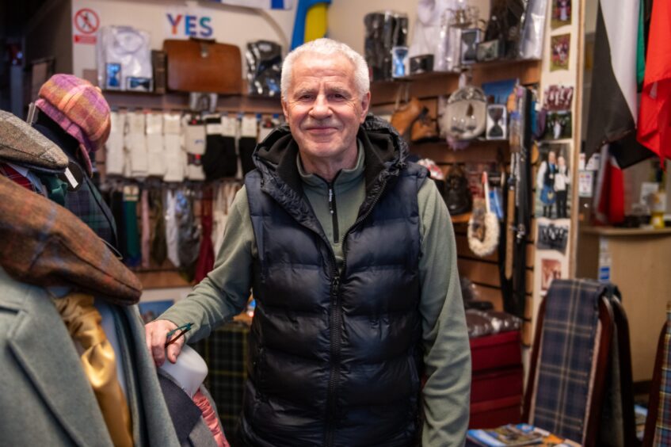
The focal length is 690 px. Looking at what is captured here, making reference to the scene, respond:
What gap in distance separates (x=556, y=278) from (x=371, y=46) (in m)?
2.32

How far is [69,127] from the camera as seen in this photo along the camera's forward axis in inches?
113

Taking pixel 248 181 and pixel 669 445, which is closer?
pixel 248 181

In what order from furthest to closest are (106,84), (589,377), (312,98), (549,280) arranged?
(106,84)
(549,280)
(589,377)
(312,98)

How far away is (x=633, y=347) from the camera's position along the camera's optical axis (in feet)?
13.6

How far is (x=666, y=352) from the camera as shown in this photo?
2703 mm

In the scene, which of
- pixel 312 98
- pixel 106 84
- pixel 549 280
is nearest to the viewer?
pixel 312 98

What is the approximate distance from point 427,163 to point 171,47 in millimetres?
2528

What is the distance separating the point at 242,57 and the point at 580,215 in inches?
135

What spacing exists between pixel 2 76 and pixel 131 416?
8.82 meters

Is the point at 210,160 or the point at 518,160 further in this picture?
the point at 210,160

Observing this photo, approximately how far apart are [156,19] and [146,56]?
0.46 m

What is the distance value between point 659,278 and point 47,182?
150 inches

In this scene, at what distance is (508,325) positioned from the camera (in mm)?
3855

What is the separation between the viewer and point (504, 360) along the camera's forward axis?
3838 mm

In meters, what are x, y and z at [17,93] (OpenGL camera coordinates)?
(-3.77, 1.55, -8.18)

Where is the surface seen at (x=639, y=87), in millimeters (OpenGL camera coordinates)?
(1431, 639, -3244)

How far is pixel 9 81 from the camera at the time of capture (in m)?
8.41

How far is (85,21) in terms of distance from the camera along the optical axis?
5.51 m

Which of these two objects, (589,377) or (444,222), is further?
(589,377)

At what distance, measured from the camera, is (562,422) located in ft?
10.8

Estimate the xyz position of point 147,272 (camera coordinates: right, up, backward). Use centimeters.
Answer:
(-156, -40, -573)

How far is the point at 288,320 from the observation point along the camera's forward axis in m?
1.78
